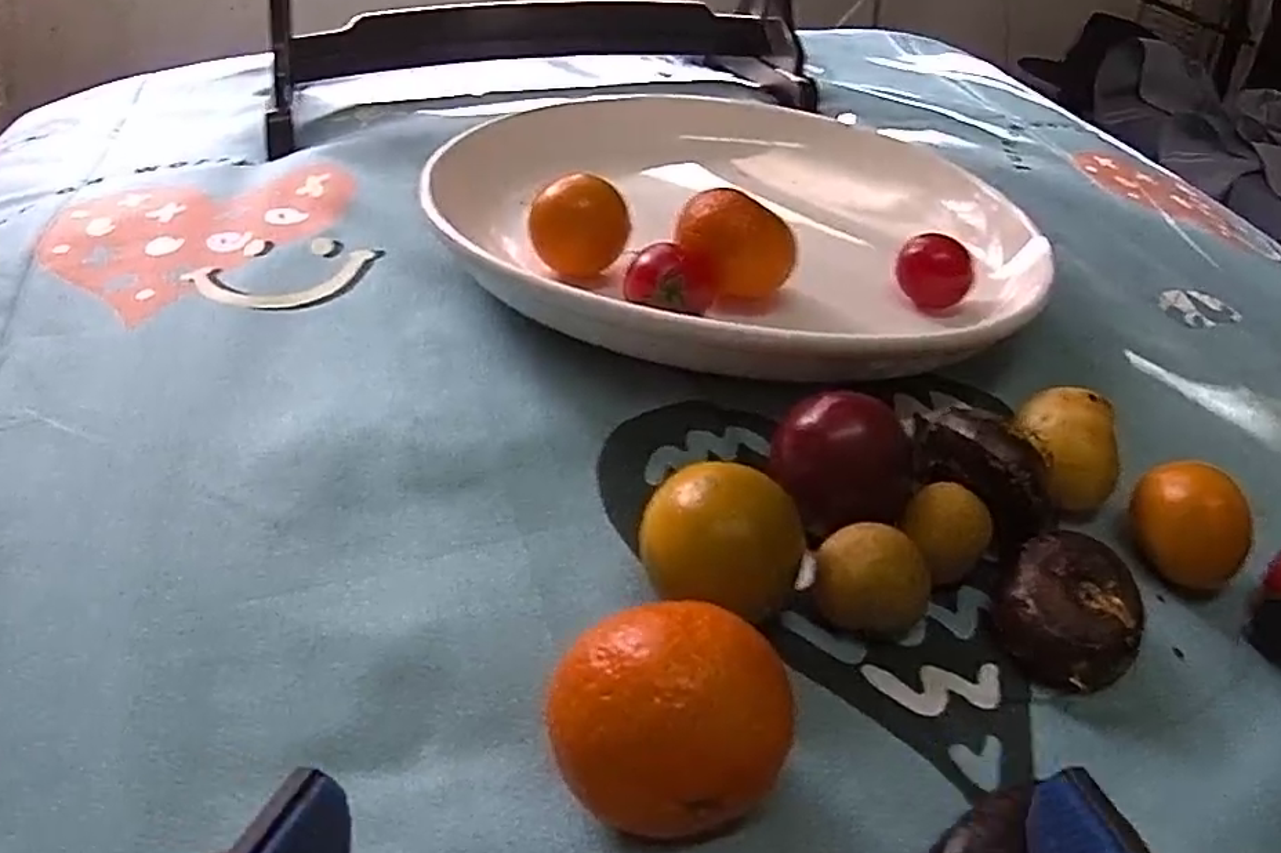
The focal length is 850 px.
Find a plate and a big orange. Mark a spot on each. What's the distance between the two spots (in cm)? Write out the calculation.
Plate: pixel (851, 188), depth: about 40.3 cm
Big orange: pixel (667, 706), depth: about 13.9 cm
Offset across the image: about 22.2 cm
Depth offset = 40.3 - 13.9 = 26.4 cm
Total distance = sqrt(offset across the image^2 + depth offset^2) = sqrt(22.2^2 + 26.4^2) = 34.5 cm
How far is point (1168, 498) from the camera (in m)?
0.222
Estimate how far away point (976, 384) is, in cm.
29.0
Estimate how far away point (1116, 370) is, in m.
0.311
